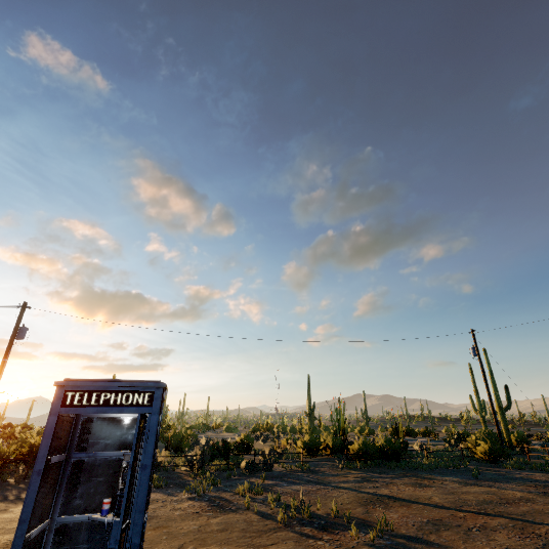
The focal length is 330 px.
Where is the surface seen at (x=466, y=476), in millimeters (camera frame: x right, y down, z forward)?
(9197, 9710, 15196)

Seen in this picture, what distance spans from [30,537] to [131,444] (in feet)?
3.73

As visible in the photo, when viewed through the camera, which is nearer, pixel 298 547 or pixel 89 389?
pixel 89 389

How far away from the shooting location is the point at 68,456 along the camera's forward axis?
3.98 metres

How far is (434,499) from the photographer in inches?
423

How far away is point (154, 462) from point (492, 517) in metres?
9.49

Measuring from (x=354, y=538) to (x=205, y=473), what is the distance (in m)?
11.5

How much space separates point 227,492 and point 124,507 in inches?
439

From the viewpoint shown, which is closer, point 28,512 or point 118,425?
point 28,512

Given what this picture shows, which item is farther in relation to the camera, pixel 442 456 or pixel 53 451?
pixel 442 456

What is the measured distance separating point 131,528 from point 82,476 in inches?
48.0

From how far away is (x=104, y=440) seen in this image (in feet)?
13.5

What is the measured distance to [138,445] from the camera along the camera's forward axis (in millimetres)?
3596

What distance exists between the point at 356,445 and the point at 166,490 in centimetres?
1195

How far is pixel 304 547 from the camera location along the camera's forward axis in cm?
690

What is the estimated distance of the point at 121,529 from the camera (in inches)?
122

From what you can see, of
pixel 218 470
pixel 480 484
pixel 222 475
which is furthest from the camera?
pixel 218 470

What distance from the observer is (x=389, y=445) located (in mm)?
19904

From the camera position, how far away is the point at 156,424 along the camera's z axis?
11.4 ft

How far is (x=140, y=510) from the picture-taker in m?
3.17

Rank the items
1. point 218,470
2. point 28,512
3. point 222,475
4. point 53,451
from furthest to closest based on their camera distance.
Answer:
point 218,470 → point 222,475 → point 53,451 → point 28,512

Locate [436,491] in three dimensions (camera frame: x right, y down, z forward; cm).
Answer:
(614, 819, 1207)

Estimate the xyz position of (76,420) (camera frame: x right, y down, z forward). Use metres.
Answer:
(-2.34, 1.77, 4.13)
